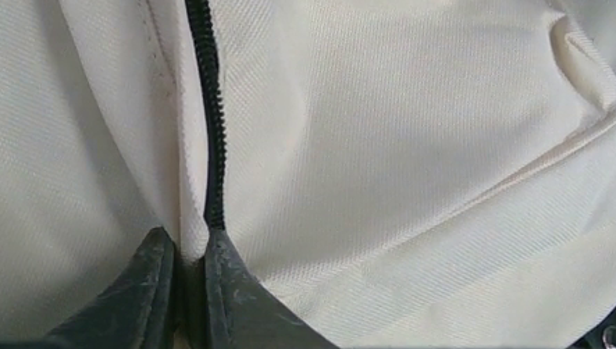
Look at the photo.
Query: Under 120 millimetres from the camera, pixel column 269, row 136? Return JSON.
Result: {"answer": false}
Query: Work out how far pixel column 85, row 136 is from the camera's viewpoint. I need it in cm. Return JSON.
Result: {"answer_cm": 14.5}
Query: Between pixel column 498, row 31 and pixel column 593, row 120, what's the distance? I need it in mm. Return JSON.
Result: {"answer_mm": 51}
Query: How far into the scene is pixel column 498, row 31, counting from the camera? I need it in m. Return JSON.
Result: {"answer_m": 0.226}
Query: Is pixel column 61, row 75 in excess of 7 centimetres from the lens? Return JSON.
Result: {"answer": true}
